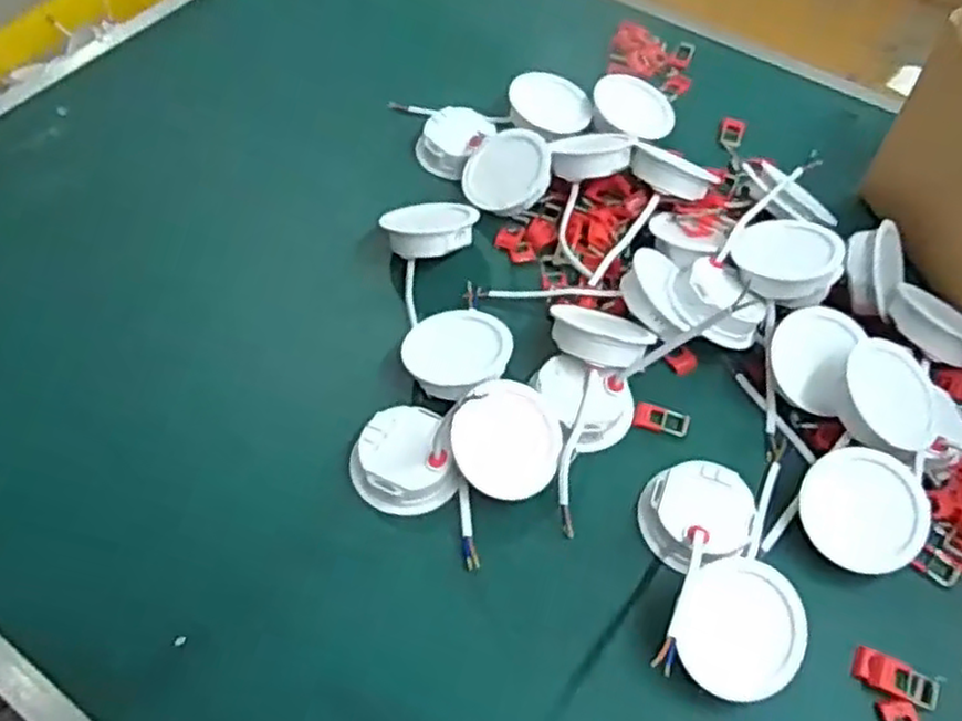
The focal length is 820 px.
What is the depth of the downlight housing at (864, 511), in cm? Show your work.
Edge pixels: (798, 511), (931, 511)
Real size ≈ 8.1 cm
Apparent size = 931 - 798 = 133 px
Depth = focal length * real size / apparent size = 820 * 8.1 / 133 = 49.9 cm
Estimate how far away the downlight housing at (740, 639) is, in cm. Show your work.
Edge pixels: (740, 557), (740, 703)
Real size ≈ 8.1 cm
Apparent size = 703 - 557 = 146 px
Depth = focal length * real size / apparent size = 820 * 8.1 / 146 = 45.5 cm
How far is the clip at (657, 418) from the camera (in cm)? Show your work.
Edge pixels: (634, 413), (688, 427)
Real size ≈ 3.8 cm
Apparent size = sqrt((688 - 634)^2 + (427 - 413)^2) = 56 px
Depth = focal length * real size / apparent size = 820 * 3.8 / 56 = 55.6 cm
